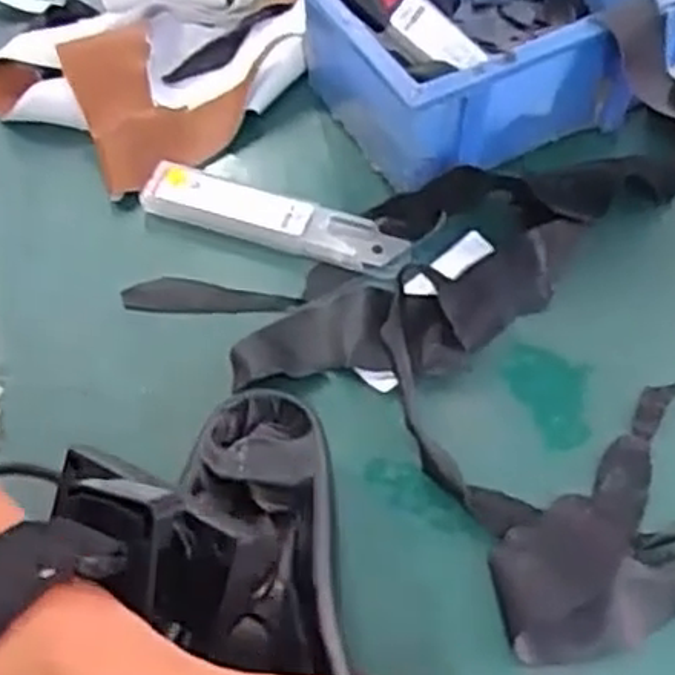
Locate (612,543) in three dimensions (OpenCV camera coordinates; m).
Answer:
(0.101, 0.075, 0.360)

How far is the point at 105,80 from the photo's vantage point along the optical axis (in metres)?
0.485

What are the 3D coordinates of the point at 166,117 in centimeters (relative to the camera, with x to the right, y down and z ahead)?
(-8.5, -10.9, 48.0)

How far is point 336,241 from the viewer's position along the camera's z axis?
17.26 inches

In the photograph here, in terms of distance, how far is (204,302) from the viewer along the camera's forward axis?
0.433 metres

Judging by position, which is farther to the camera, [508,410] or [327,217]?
[327,217]

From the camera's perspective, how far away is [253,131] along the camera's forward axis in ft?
1.589

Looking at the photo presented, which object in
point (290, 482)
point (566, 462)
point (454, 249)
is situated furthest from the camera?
point (454, 249)

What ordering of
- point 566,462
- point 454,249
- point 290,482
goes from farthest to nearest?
1. point 454,249
2. point 566,462
3. point 290,482

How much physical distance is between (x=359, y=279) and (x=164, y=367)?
9.4 centimetres

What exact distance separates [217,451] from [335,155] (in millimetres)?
192

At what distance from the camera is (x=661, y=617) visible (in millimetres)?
351

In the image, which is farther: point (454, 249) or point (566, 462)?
point (454, 249)

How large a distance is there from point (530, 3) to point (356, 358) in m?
0.224

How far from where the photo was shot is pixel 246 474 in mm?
343

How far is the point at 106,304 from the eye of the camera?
1.417ft

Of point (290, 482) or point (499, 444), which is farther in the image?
point (499, 444)

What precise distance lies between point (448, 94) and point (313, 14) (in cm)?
11.0

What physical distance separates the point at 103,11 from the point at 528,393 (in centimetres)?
30.2

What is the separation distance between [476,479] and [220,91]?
0.244 m

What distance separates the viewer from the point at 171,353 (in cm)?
41.9

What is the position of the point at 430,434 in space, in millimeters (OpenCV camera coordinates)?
(37, 39, 394)

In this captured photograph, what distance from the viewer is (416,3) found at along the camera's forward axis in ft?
1.469
